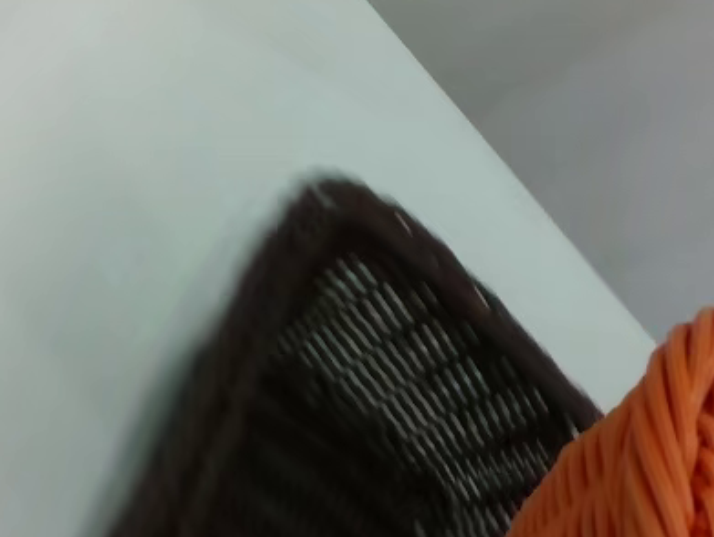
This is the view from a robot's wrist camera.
As for the spot at pixel <433, 176> and the brown basket at <336, 492>, the farther away is the spot at pixel <433, 176>.
Of the spot at pixel <79, 218> and the spot at pixel <245, 132>, the camera is closer to the spot at pixel <79, 218>.
The estimated depth of the spot at pixel <493, 178> from the camera is 64.3 cm.
Looking through the camera, the spot at pixel <541, 289> is about 63.9 cm away.
Measured from the camera, the spot at pixel <168, 256> is 44.2 cm away.
The depth of the spot at pixel <451, 475> is 49.9 cm.
From the spot at pixel <79, 218> to the brown basket at <336, 492> it is 15.3 cm.
